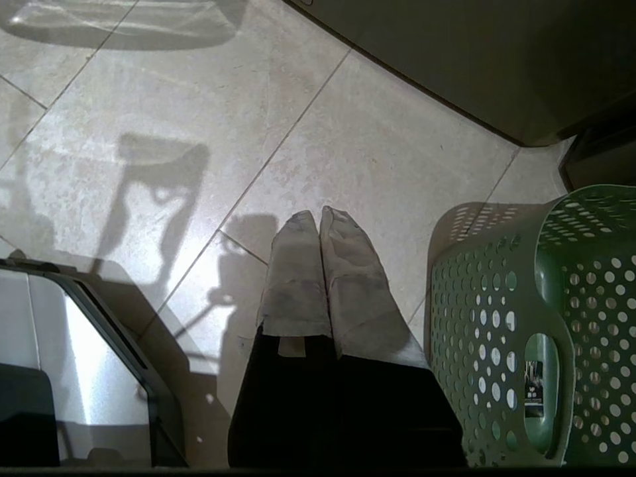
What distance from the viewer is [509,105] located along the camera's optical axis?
666mm

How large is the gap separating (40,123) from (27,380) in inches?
17.54

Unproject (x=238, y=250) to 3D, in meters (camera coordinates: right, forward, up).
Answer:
(-0.127, 0.676, -0.018)

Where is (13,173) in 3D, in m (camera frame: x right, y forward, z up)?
(-0.479, 0.635, 0.102)

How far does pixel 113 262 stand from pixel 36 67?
0.343 meters

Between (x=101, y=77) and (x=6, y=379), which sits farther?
(x=101, y=77)

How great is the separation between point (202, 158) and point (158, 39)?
0.707ft

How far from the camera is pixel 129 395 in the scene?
1.328 feet

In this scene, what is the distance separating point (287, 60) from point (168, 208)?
31.6 centimetres

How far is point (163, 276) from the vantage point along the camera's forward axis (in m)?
0.654

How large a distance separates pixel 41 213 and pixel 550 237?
0.771m

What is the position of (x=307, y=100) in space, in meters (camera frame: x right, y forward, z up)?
(-0.019, 0.715, 0.230)

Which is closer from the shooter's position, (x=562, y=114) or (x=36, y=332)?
(x=36, y=332)

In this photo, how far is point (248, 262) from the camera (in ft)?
2.217

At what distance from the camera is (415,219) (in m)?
0.721

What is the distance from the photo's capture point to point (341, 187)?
709 millimetres

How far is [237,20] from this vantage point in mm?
712

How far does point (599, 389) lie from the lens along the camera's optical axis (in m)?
0.645

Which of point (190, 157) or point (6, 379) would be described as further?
point (190, 157)

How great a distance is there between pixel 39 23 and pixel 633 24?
0.816 metres

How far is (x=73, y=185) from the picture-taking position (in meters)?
0.647
